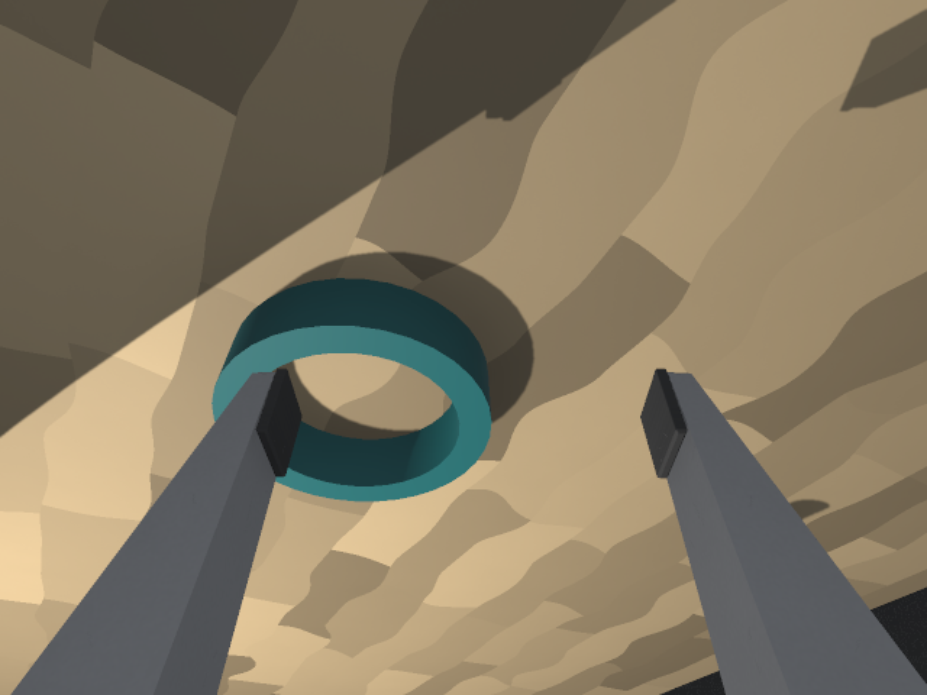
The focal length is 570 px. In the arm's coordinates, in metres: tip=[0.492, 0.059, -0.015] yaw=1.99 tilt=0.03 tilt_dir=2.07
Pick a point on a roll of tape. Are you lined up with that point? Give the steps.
Roll of tape: pixel (381, 333)
Going straight down, the gripper lands at: (464, 215)
Error right in the picture ~ -0.026 m
Error up in the picture ~ -0.027 m
Picture right, in the arm's axes = (cos(yaw), sin(yaw)) = (cos(1.99), sin(1.99)) = (-0.407, 0.913)
Picture up, in the arm's axes = (-sin(yaw), cos(yaw)) = (-0.913, -0.407)
Move = error right * picture right + error up * picture up = -0.026 * (-0.407, 0.913) + (-0.027) * (-0.913, -0.407) = (0.035, -0.013) m
New position = tip + move = (0.492, 0.059) + (0.035, -0.013) = (0.527, 0.046) m
Distance to move = sqrt(0.035**2 + (-0.013)**2) = 0.037 m
Lined up (within 0.02 m)? 0.037 >= 0.02, so no
